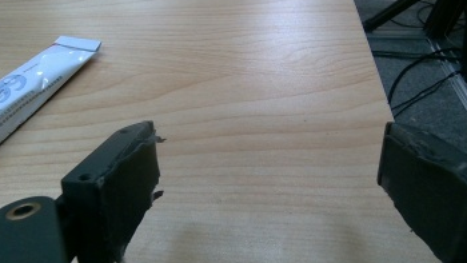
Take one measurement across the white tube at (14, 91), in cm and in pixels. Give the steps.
Real size ~ 2.5 cm
Opposite edges: (2, 78), (34, 112)
Apparent size = sqrt((34 - 2)**2 + (112 - 78)**2) = 47 px
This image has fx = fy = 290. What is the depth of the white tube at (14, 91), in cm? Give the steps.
Distance = focal length * real size / apparent size = 290 * 2.5 / 47 = 15.4 cm
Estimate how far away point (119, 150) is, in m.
0.07
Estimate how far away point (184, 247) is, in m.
0.11
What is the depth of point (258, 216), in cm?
11.7
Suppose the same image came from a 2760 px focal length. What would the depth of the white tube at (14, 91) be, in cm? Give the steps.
Distance = focal length * real size / apparent size = 2760 * 2.5 / 47 = 146.8 cm
